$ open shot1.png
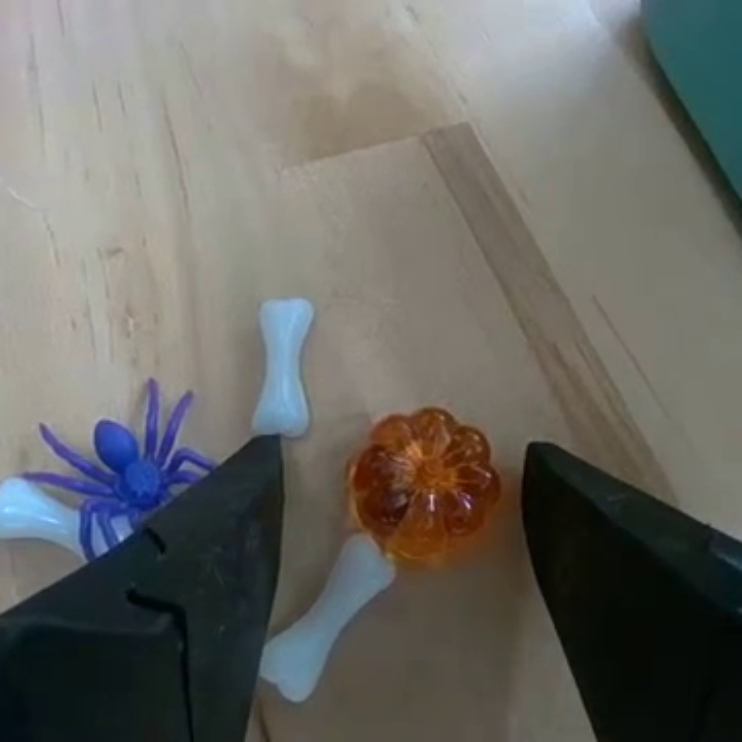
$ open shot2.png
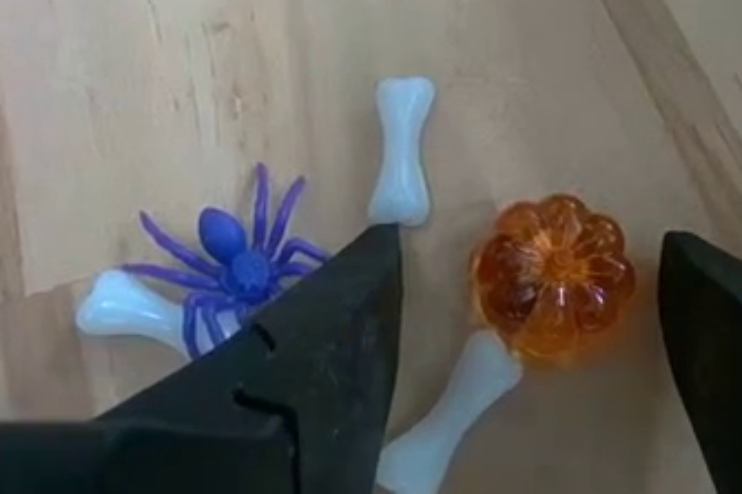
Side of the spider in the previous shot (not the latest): left.
